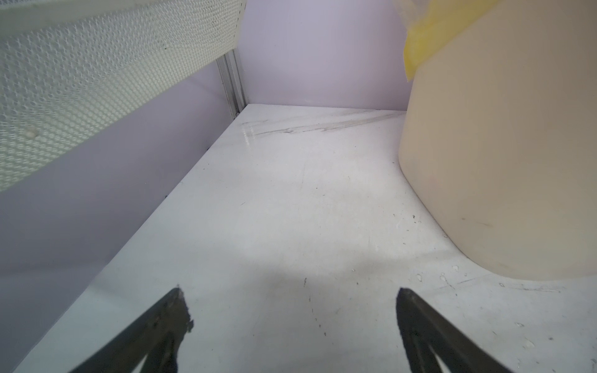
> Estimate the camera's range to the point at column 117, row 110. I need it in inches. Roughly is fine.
Approximately 5 inches.
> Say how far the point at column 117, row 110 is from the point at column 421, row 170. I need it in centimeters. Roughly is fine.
That's roughly 26 centimeters.
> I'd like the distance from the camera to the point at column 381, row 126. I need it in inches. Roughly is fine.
It's roughly 14 inches from the lens.
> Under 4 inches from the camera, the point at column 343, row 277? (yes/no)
no
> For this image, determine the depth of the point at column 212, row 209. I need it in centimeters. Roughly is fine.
I'd say 26 centimeters.
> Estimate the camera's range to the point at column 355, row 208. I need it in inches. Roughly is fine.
The depth is 9 inches.
